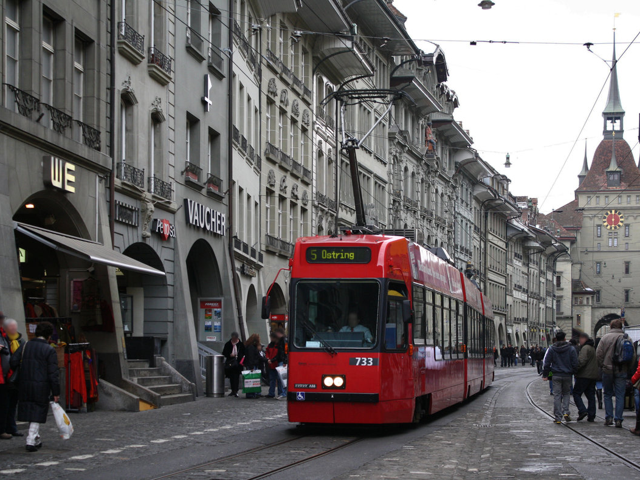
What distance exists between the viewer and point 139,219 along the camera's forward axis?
2300 centimetres

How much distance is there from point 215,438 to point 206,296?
14849mm

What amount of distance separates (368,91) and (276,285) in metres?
7.83

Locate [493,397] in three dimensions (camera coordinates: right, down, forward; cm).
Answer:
(498, 453, 2933)

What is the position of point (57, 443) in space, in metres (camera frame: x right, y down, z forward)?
(-3.44, 2.66, 13.38)

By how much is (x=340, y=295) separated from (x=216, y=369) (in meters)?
10.2

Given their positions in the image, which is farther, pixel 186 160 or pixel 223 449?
pixel 186 160

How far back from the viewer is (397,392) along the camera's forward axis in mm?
15211

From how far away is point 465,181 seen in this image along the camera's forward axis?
79.8 m

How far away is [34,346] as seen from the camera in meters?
12.6

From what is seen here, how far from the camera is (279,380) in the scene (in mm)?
25297

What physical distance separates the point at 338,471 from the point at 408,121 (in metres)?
51.9

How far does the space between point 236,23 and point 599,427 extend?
18.1 meters

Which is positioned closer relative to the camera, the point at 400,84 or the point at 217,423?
the point at 217,423

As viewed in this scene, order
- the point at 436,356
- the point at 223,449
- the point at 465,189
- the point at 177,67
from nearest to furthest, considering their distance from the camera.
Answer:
the point at 223,449 → the point at 436,356 → the point at 177,67 → the point at 465,189

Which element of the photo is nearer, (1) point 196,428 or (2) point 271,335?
(1) point 196,428

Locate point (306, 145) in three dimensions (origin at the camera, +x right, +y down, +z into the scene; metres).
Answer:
(-0.56, -3.79, 40.91)

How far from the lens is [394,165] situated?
57.4 metres

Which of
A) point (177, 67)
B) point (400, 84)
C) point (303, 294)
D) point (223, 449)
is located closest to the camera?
point (223, 449)

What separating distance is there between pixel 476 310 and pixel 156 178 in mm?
8835

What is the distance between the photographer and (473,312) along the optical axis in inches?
1005

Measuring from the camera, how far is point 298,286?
15.4m

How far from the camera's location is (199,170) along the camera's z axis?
26970 millimetres
